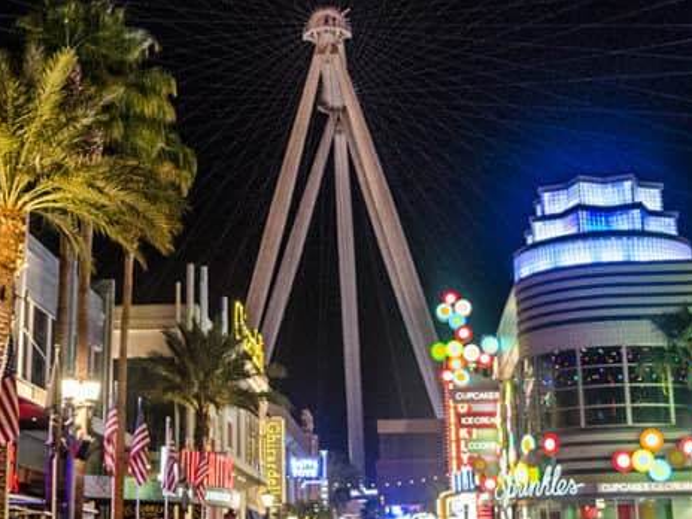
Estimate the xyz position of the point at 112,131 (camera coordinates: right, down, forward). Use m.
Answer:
(-6.45, -3.51, 35.77)

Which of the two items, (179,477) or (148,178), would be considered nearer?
(148,178)

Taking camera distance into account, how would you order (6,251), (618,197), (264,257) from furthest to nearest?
(618,197)
(264,257)
(6,251)

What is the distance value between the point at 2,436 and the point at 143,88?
15475 mm

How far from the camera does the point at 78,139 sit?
89.9 ft

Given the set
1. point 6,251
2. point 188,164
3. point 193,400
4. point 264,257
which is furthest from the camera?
point 264,257

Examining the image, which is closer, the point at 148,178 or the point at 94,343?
the point at 148,178

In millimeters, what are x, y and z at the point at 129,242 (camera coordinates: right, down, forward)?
(-5267, -409, 31587)

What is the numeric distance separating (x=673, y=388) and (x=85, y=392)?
126 ft

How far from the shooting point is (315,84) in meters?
53.9

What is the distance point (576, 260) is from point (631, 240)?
315cm

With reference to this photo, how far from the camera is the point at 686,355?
6169 cm

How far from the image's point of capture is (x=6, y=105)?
25.4 meters

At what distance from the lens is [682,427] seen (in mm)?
62967

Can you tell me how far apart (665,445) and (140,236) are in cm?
3348

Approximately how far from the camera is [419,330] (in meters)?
71.0

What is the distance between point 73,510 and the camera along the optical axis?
38.1 metres

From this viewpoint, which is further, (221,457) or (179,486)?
(221,457)

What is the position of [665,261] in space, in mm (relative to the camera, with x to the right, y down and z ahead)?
(15351, 45, 65044)

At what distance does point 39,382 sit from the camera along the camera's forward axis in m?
43.8

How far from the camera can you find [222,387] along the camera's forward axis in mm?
52174

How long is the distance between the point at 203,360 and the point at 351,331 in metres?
27.9

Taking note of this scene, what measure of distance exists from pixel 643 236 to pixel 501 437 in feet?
43.7
